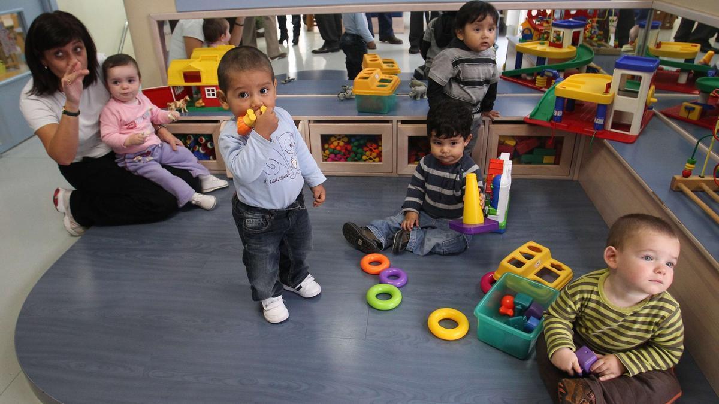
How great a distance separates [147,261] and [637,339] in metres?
1.61

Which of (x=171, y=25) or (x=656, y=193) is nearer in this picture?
(x=656, y=193)

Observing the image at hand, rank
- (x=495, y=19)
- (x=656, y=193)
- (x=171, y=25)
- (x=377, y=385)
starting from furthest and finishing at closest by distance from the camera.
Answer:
(x=171, y=25) → (x=495, y=19) → (x=656, y=193) → (x=377, y=385)

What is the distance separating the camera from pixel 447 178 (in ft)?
6.15

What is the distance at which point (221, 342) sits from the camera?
59.2 inches

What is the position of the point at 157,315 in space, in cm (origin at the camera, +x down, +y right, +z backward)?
(36, -64, -162)

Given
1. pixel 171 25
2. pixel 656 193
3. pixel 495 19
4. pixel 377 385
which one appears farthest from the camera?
pixel 171 25

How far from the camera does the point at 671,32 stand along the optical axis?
2432 mm

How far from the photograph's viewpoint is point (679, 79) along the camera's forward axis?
98.4 inches

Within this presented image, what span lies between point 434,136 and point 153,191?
1178mm

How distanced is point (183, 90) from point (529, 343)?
2.01m

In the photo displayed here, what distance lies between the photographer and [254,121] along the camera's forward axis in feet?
3.99

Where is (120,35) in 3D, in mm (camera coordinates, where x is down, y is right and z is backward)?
(-1595, -2292, -4883)

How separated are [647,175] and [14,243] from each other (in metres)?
2.52

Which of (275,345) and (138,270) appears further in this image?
(138,270)

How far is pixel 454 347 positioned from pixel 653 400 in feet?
1.62

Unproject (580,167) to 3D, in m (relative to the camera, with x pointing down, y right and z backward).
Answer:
(-0.15, 1.00, -2.30)

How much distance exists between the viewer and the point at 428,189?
1.92 meters

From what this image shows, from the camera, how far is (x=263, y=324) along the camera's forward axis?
157 cm

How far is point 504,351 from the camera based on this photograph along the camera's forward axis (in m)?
1.42

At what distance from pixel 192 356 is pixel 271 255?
1.19ft

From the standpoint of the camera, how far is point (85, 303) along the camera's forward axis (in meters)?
1.69
